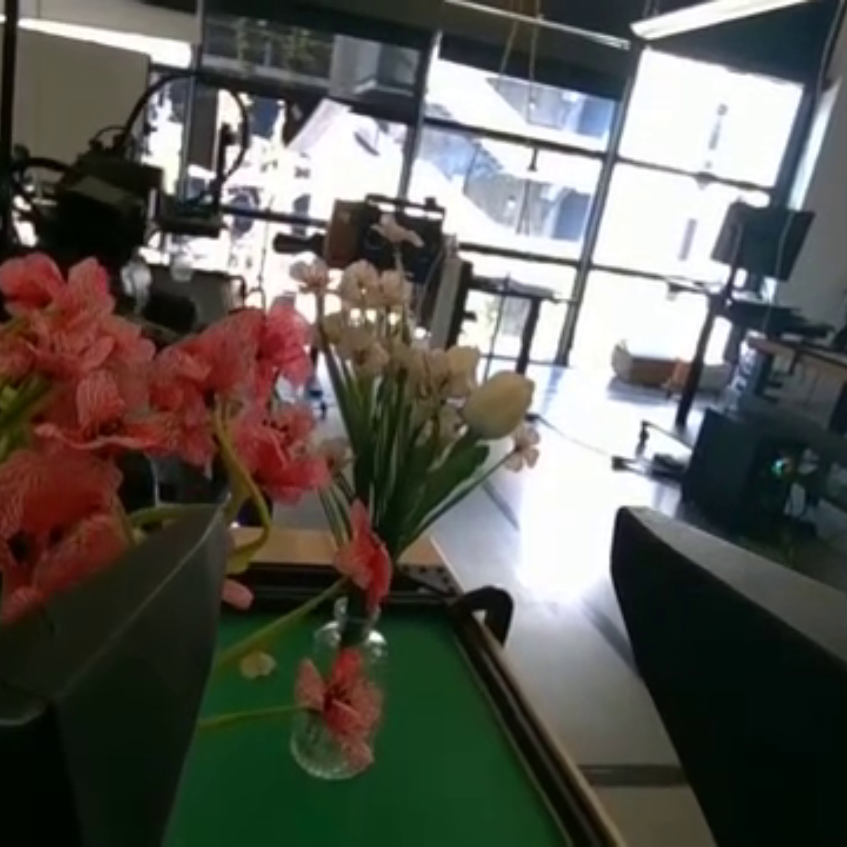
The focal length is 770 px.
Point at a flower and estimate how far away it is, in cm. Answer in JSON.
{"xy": [497, 403], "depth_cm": 45.3}
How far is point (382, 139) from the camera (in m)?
4.77
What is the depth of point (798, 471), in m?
3.43
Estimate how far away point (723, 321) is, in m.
4.11
